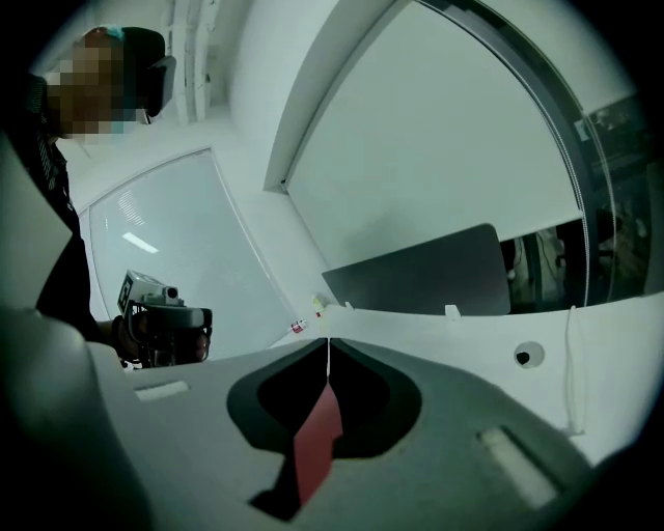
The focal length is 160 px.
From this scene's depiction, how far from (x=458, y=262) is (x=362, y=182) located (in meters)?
0.49

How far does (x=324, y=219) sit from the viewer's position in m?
0.94

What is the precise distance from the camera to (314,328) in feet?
2.77

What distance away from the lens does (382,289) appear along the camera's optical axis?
0.56 meters

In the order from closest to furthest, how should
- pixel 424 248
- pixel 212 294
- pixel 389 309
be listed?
pixel 424 248 < pixel 389 309 < pixel 212 294

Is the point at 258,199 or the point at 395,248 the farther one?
the point at 258,199

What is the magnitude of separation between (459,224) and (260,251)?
1078 mm

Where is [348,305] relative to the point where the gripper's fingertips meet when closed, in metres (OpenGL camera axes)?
(0.099, -0.172, -0.717)

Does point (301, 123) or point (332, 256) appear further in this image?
point (332, 256)

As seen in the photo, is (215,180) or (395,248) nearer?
(395,248)

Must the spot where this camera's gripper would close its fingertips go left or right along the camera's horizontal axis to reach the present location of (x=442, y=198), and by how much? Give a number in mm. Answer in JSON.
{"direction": "right", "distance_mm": 360}

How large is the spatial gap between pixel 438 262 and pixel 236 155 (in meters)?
1.55

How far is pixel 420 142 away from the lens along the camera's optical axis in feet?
1.23

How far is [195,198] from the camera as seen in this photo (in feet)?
2.90

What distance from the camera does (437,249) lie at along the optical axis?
32.9 cm

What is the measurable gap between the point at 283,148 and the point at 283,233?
0.57m

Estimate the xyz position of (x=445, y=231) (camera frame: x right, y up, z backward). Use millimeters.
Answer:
(387, 107, -457)

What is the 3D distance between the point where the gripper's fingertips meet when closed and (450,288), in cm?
39.9

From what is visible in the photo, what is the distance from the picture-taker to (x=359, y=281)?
64.4cm

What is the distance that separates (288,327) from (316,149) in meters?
1.09

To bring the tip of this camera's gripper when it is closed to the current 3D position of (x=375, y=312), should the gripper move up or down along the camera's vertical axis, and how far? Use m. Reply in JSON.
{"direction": "down", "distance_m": 0.166}

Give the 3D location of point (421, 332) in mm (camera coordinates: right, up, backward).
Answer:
(273, -207, -412)

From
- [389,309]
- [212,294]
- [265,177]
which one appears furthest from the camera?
[265,177]

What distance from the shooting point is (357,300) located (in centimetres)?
74.5

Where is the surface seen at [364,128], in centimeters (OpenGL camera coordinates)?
(12.7, 50.8, -47.5)

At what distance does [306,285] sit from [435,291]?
865 mm

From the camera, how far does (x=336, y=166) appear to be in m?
0.67
